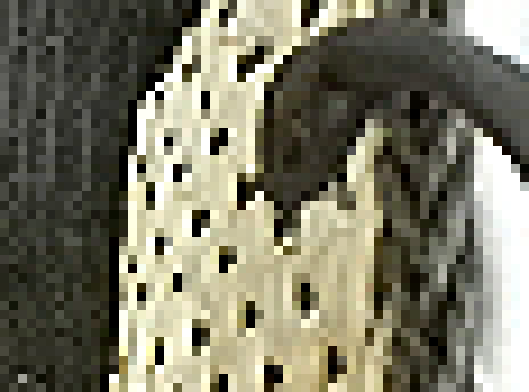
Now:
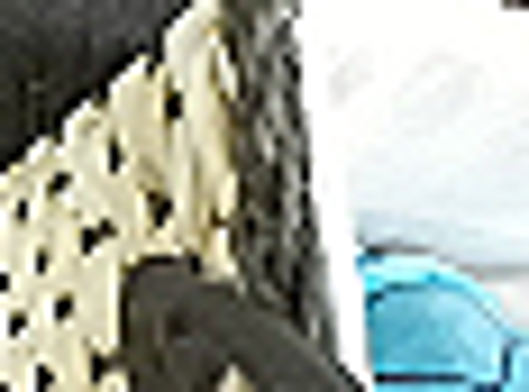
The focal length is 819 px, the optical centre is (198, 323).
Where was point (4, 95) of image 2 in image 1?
hidden
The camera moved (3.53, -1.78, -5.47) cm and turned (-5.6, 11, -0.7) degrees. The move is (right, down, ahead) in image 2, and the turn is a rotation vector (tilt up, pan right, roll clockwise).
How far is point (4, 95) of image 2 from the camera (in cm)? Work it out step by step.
Same point in image 1: hidden, so can't triangulate
Estimated depth ≈ 35.3 cm
